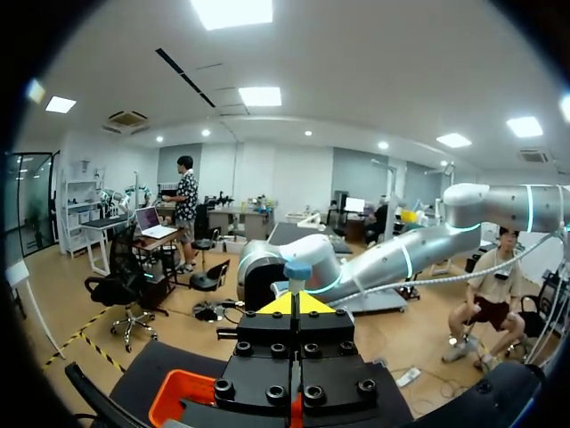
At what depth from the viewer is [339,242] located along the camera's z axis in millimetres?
1627

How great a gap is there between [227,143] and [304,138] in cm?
210.9

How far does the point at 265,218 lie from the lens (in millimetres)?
3518

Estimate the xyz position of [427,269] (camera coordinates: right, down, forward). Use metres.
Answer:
(2.643, 0.926, 2.971)

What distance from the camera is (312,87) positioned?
2.06 metres

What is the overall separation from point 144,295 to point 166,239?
0.75 m

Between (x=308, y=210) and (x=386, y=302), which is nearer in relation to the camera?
(x=386, y=302)

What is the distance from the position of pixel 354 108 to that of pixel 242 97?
1.75 m

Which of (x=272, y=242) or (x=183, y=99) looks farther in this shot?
(x=183, y=99)

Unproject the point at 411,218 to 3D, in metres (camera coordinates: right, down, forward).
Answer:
(2.581, -0.105, 3.571)

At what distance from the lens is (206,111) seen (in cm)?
272.2

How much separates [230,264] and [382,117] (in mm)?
3548

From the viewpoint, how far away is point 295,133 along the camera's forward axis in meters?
3.87

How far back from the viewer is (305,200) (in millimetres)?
4886

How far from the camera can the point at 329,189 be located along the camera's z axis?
4.91 m

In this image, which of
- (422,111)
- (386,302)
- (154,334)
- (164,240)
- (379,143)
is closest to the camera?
(154,334)

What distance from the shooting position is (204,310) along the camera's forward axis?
1.57m

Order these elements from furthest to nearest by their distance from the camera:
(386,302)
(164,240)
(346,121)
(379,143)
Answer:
1. (379,143)
2. (346,121)
3. (386,302)
4. (164,240)

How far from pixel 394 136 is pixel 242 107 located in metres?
2.99

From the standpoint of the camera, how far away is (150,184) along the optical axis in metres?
4.48

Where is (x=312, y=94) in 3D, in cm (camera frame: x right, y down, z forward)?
(26.2, -184.7, 227.3)

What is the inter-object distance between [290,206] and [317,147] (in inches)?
68.33

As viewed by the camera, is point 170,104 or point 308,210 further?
point 308,210
